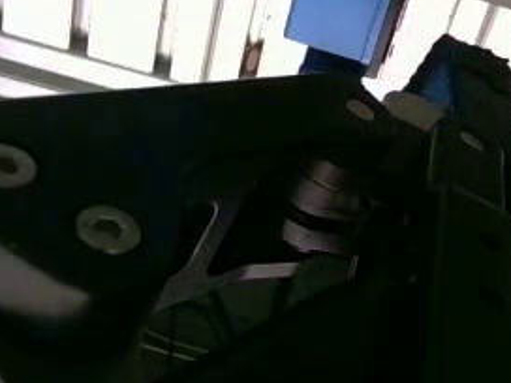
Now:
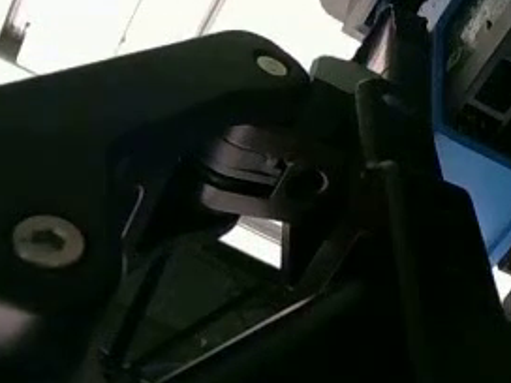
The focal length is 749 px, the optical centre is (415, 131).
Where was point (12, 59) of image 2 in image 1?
[83, 54]
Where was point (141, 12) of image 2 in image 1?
out of view
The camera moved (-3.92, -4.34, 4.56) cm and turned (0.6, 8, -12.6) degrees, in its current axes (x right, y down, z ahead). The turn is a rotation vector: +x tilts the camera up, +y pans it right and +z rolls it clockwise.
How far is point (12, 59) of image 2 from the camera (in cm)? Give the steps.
In image 1: (83, 54)
Lens distortion: small
With the camera's turn undone = (83, 54) rotated by (-0.6, -8, 12.6) degrees = (-23, -31)
Parallax in y = -31 - 59 = -90 px
Pixels from centre = -31 - 131 = -162 px
Depth = (focal length × move down - pixels from centre × move ahead) / parallax = (749 × (-4.34) - (-162) × 4.56) / (-90) = (-3250.66 - (-738.72)) / (-90) = -2511.94 / (-90) = 27.9 cm
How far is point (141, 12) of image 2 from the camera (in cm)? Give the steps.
In image 1: out of view, so can't triangulate
Depth by eye ≈ 27.6 cm
